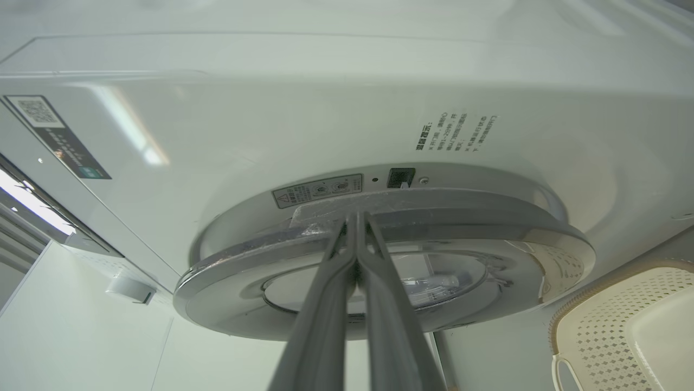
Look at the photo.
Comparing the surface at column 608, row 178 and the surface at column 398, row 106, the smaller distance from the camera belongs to the surface at column 398, row 106.
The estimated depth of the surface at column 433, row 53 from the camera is 12 cm.
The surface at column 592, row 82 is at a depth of 12 cm.
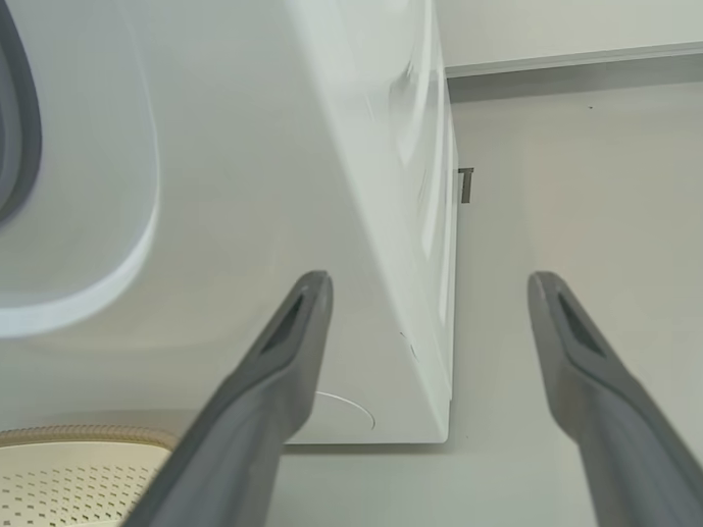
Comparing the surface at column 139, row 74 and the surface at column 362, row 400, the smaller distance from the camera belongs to the surface at column 139, row 74.
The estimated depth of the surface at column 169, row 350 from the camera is 36 cm.
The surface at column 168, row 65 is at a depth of 20 cm.
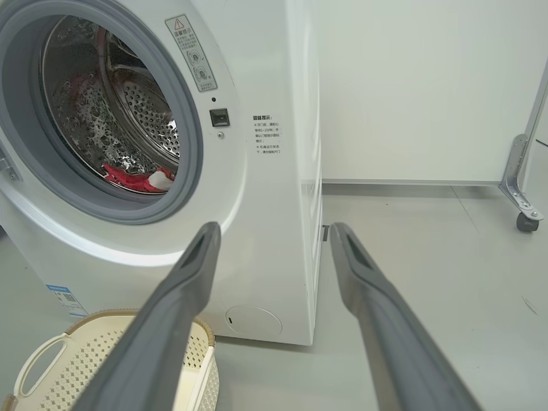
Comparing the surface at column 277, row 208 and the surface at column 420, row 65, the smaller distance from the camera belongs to the surface at column 277, row 208.
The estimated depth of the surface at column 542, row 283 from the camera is 59 cm.
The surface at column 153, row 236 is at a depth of 45 cm.
